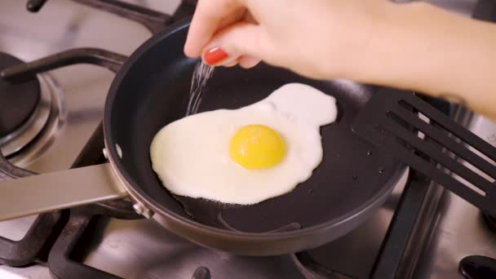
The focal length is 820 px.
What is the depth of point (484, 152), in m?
0.51
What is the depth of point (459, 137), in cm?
51.7
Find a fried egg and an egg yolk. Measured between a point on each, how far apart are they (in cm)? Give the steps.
Fried egg: pixel (245, 147), depth ≈ 54.5 cm
Egg yolk: pixel (257, 147), depth ≈ 54.0 cm
Offset across the image ≈ 0.8 cm
Depth offset = 54.5 - 54.0 = 0.5 cm
Distance = sqrt(offset across the image^2 + depth offset^2) = sqrt(0.8^2 + 0.5^2) = 0.9 cm
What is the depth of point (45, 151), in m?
0.58
